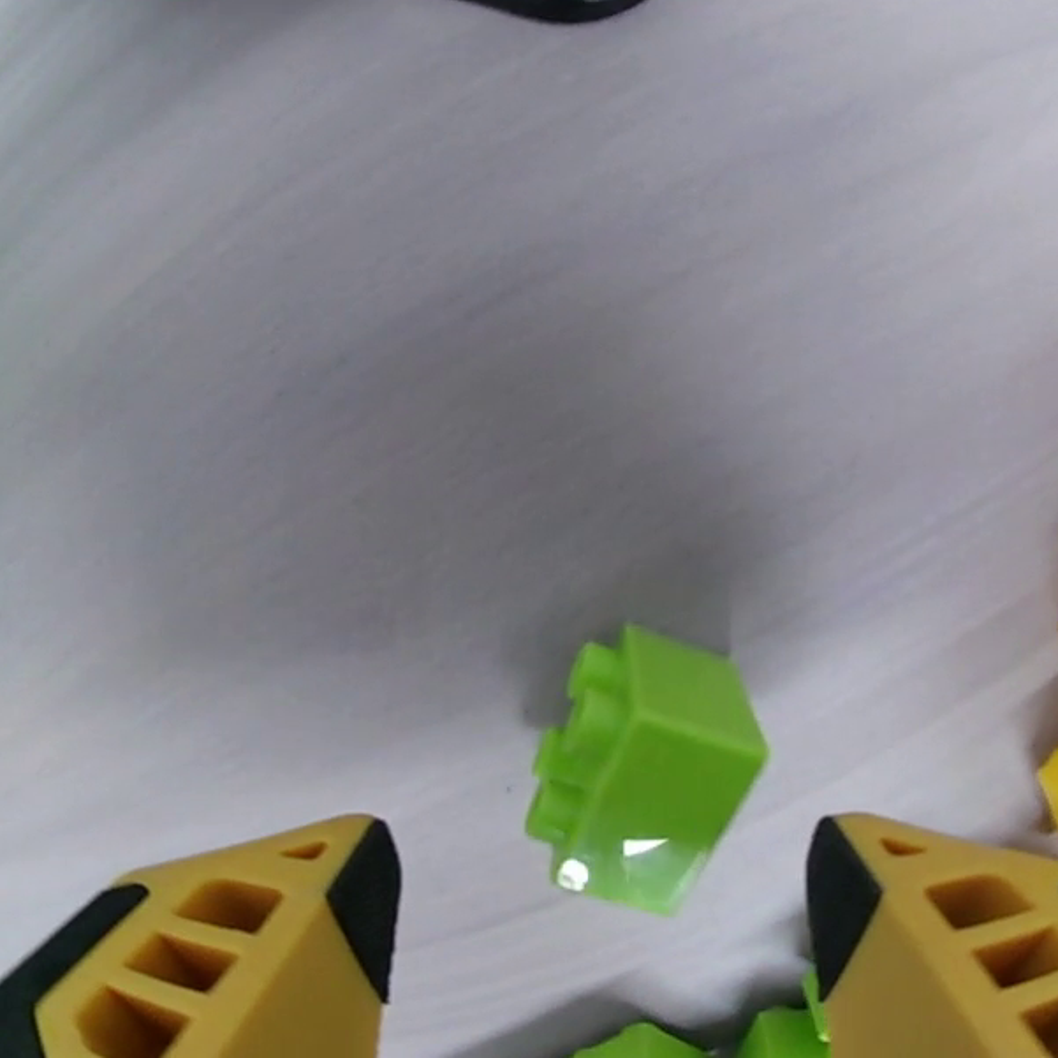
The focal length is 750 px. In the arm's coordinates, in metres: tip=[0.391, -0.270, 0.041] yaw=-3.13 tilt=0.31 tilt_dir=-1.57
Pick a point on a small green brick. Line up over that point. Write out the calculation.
Small green brick: at (652, 766)
Where the gripper would land: (591, 879)
Error right in the picture ≈ 0.006 m
Error up in the picture ≈ 0.019 m
Picture right, in the arm's axes = (cos(yaw), sin(yaw)) = (cos(-3.13), sin(-3.13)) = (-1.000, -0.012)
Picture up, in the arm's axes = (-sin(yaw), cos(yaw)) = (0.012, -1.000)
Move = error right × picture right + error up × picture up = 0.006 × (-1.000, -0.012) + 0.019 × (0.012, -1.000) = (-0.006, -0.019) m
Goal = tip + move = (0.391, -0.270) + (-0.006, -0.019) = (0.385, -0.289) m
Distance to move = √((-0.006)² + (-0.019)²) = 0.01992 m
Already lined up (within 0.02 m)? 0.01992 < 0.02, so yes
